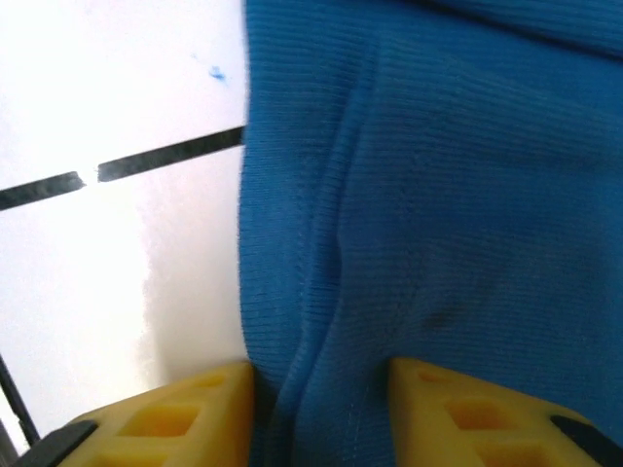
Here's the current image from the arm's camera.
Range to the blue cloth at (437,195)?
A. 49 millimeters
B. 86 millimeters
B. 86 millimeters
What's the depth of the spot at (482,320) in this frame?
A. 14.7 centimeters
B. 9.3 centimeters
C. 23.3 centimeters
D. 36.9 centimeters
B. 9.3 centimeters
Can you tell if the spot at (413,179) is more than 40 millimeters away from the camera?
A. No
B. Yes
B. Yes
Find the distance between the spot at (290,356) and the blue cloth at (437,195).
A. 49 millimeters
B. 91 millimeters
A. 49 millimeters
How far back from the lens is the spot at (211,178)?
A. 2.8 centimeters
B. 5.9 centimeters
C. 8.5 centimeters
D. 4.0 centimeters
C. 8.5 centimeters
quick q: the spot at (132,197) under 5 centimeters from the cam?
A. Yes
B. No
B. No
